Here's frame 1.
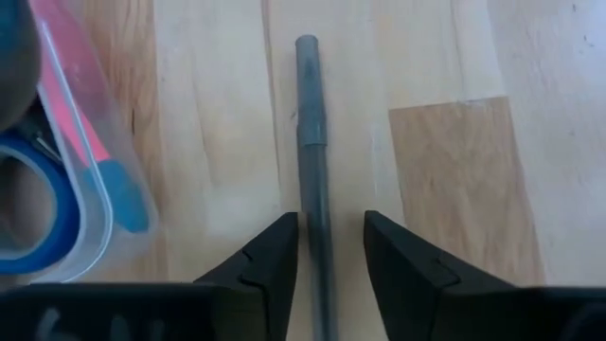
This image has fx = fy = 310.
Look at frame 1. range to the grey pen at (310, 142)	97 millimeters
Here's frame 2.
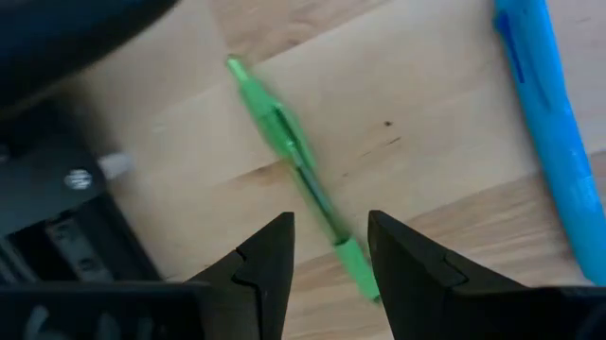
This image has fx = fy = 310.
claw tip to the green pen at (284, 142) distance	52 millimeters
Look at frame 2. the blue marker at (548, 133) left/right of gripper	right
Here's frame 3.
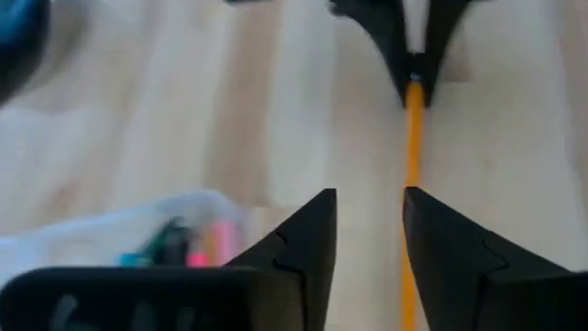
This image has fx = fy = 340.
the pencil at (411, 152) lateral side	right
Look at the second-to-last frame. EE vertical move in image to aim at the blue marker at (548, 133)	up
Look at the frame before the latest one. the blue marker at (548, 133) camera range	118 millimeters
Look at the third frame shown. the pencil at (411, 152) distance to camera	200 millimeters
